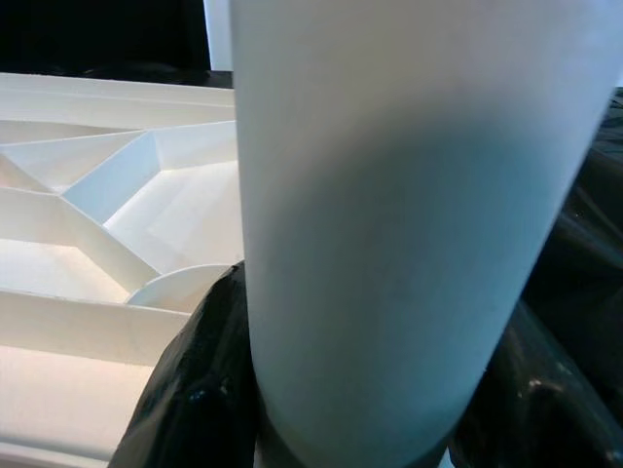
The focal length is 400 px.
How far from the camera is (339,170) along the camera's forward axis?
0.046 m

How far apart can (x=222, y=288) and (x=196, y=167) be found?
18.8 cm

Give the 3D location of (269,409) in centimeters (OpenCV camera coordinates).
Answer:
(-0.7, 2.8, 6.1)

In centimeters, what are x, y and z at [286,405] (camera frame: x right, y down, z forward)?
(-0.4, 2.6, 5.8)

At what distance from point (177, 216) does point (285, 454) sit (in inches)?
6.10

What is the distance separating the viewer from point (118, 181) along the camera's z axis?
20.9 cm

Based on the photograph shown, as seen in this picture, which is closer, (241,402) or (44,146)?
(241,402)

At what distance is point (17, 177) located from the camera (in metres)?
0.200

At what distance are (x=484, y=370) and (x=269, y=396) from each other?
0.107 ft

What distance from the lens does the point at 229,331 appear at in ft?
0.205

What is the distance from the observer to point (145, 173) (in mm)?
226

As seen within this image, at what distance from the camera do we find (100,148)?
0.219 meters

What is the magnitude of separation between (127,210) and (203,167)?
0.058m

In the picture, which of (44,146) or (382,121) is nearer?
(382,121)

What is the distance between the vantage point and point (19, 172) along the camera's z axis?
0.656 feet

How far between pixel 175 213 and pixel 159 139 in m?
0.062

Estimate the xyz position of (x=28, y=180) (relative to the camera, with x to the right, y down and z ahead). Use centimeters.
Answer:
(-14.3, -2.4, 19.7)

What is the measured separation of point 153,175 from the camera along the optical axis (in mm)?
231

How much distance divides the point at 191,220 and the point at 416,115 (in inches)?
6.63

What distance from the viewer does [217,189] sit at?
0.224 meters

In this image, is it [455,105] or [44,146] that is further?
[44,146]
